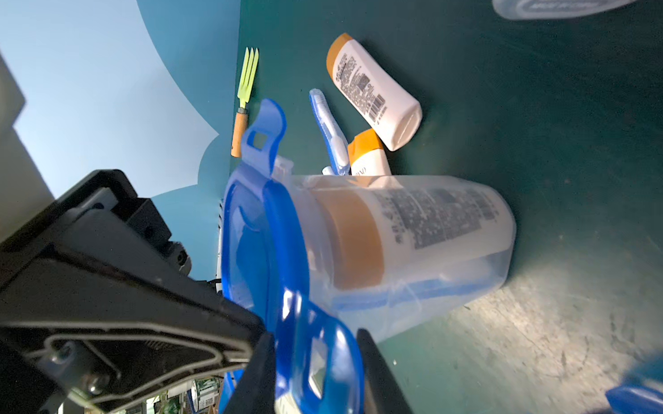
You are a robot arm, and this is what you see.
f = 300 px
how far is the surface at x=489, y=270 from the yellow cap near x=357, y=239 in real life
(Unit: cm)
approximately 9.2 cm
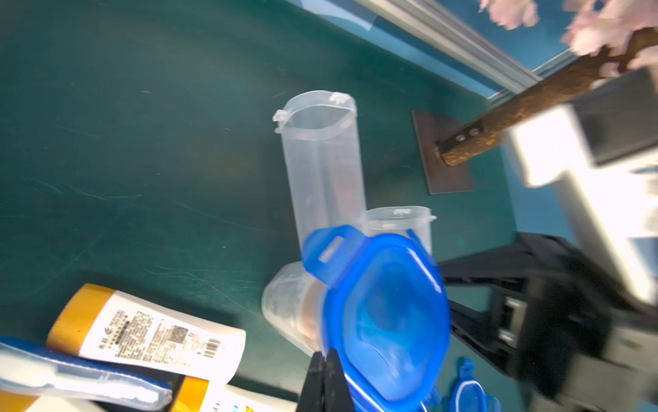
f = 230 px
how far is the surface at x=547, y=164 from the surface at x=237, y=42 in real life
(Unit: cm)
approximately 29.4 cm
